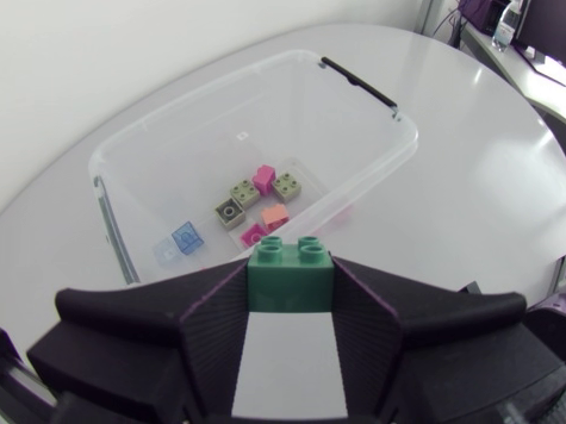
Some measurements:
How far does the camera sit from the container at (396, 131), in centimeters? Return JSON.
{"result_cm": 24.5}

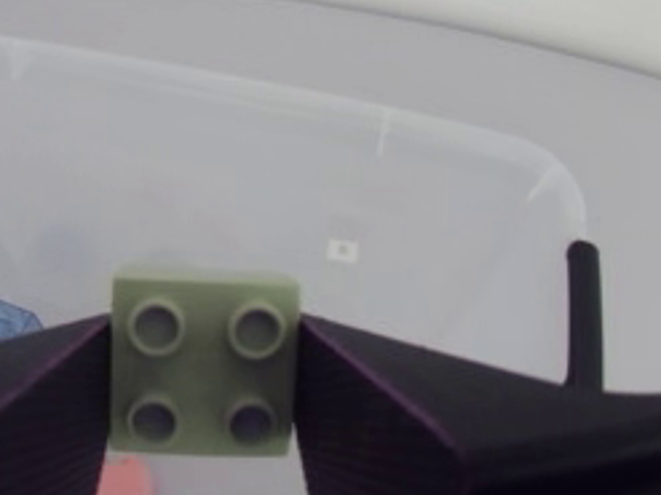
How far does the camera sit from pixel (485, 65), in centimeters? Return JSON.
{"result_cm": 51.0}

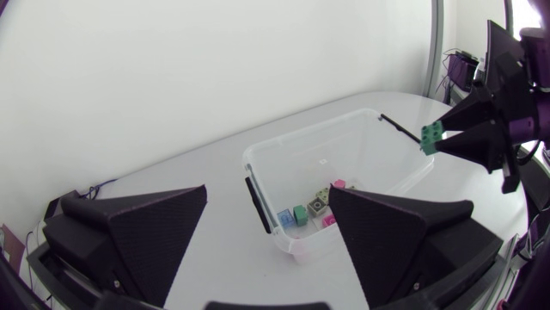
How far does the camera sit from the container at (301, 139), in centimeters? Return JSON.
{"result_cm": 34.2}

